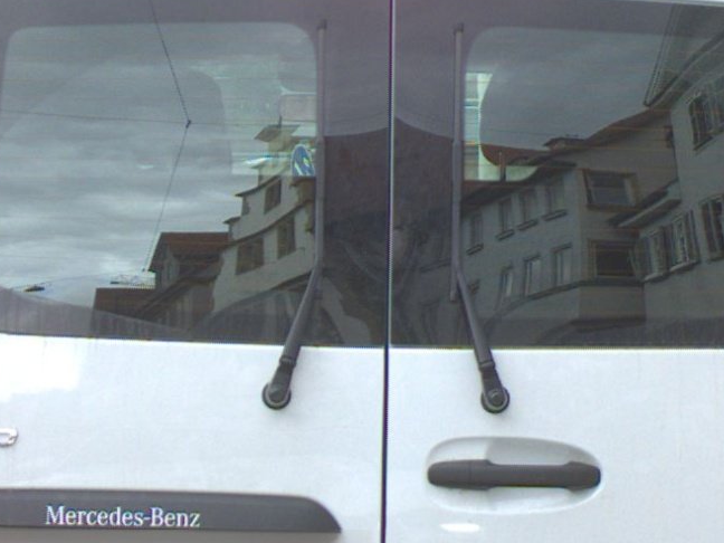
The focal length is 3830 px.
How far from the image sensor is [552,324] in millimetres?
5603

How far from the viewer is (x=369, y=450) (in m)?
5.44

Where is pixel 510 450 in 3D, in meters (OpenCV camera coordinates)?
(0.21, 0.25, 5.44)

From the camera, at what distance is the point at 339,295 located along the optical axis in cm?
545

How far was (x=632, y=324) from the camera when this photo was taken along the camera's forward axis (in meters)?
5.49

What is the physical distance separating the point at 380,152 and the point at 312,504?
513 millimetres

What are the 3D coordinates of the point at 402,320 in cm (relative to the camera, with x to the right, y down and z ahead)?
(6, 7, 546)

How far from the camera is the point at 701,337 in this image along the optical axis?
5511 mm

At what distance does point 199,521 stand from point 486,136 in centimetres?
68

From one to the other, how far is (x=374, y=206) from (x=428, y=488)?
404 millimetres

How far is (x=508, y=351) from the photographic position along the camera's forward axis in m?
5.44

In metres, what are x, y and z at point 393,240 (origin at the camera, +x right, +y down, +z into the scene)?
(0.05, -0.04, 5.49)

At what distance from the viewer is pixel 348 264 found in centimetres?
547

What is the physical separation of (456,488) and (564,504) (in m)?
0.16

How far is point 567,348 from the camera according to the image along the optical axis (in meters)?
5.40

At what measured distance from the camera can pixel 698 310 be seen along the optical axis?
18.1 feet
